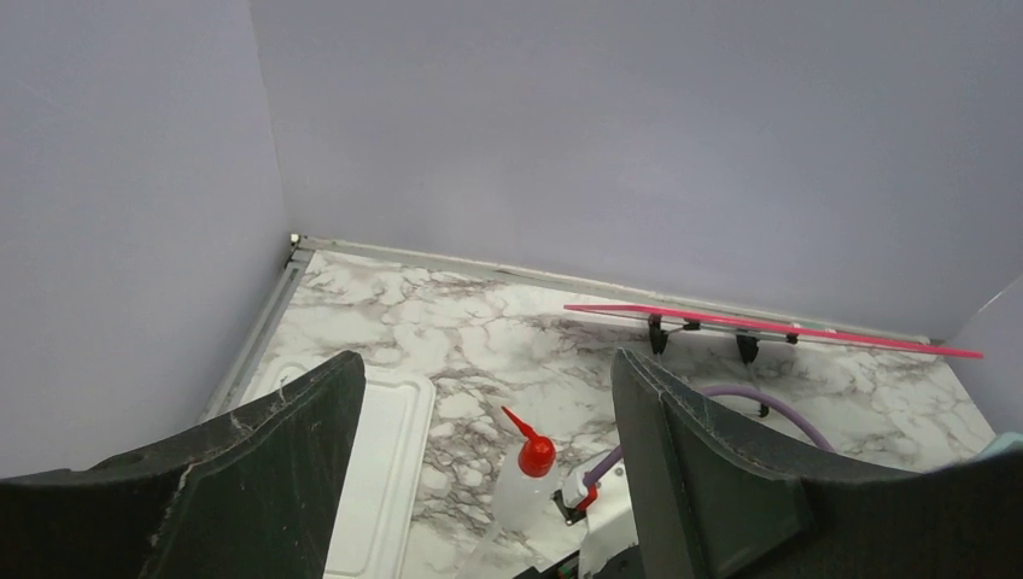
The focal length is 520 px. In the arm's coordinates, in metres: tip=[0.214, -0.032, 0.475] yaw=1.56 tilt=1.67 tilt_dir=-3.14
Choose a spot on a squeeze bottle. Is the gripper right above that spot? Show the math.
Squeeze bottle: at (531, 473)
Going straight down, the gripper lands: below the picture
Gap right in the picture: about 0.085 m
Gap up in the picture: about 0.146 m
Picture right, in the arm's axes = (cos(yaw), sin(yaw)) = (cos(1.56), sin(1.56)) = (0.011, 1.000)
Picture up, in the arm's axes = (-sin(yaw), cos(yaw)) = (-1.000, 0.011)
Move = gap right * picture right + gap up * picture up = 0.085 * (0.011, 1.000) + 0.146 * (-1.000, 0.011) = (-0.145, 0.087) m
Target = tip + move = (0.214, -0.032) + (-0.145, 0.087) = (0.069, 0.055) m
Length of the move = sqrt((-0.145)^2 + 0.087^2) = 0.169 m
Lined up (within 0.02 m)? 0.169 >= 0.02, so no
